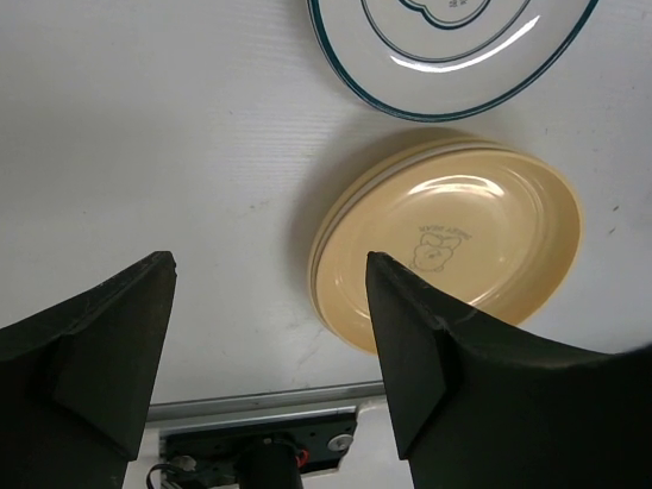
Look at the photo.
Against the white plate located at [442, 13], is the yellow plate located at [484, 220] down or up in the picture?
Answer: down
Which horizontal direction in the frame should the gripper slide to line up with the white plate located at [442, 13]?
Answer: right
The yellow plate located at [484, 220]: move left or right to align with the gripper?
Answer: left
